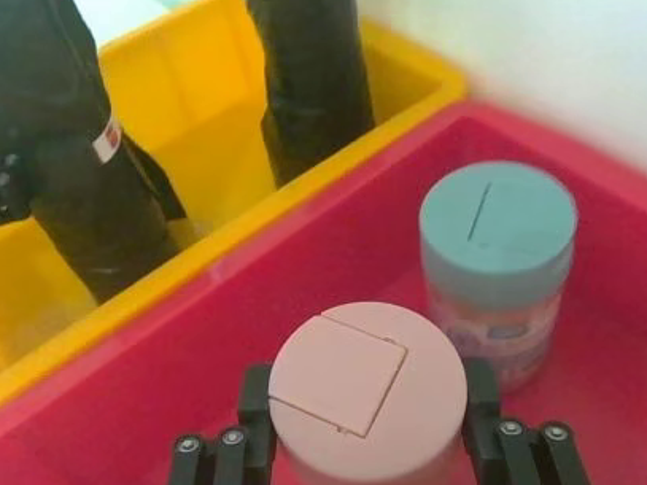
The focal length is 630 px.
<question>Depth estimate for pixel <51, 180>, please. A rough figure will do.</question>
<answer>24 centimeters</answer>
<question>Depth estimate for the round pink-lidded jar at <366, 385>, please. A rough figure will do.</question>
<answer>15 centimeters</answer>
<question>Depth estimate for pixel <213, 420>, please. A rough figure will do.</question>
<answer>25 centimeters</answer>
